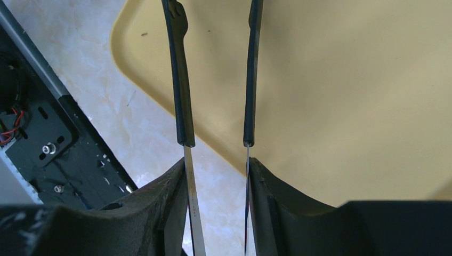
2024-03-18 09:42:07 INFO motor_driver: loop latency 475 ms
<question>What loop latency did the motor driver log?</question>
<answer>The motor driver logged a loop latency of 475 ms.</answer>
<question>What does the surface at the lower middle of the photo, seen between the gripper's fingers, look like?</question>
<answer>It is a pale, whitish surface with a faintly mottled look.</answer>
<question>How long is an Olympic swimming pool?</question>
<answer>50 metres</answer>
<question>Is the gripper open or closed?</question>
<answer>The gripper is open, with a clear gap between its two fingers.</answer>
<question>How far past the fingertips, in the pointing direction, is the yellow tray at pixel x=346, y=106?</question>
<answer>5.5 cm.</answer>
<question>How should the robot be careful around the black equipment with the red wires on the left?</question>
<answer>It should keep its fingers clear of the wires so that it doesn't snag or pull them loose.</answer>
